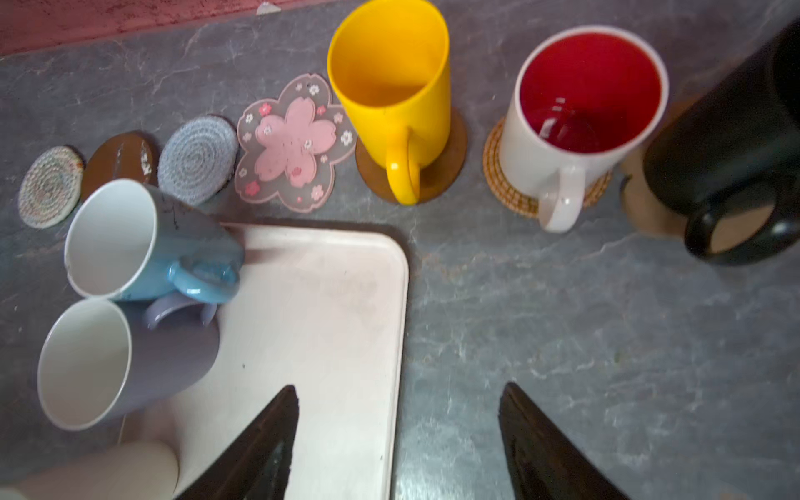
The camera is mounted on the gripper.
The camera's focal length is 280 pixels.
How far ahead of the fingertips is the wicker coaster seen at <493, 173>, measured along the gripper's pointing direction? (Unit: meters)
0.198 m
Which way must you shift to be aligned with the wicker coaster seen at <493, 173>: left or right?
right
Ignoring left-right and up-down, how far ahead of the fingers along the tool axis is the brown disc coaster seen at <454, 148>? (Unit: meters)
0.213 m
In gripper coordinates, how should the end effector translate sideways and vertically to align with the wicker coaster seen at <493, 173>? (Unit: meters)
right by 0.089 m, up by 0.027 m
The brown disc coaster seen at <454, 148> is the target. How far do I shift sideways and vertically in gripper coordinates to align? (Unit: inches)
right by 2.1 in, up by 1.8 in
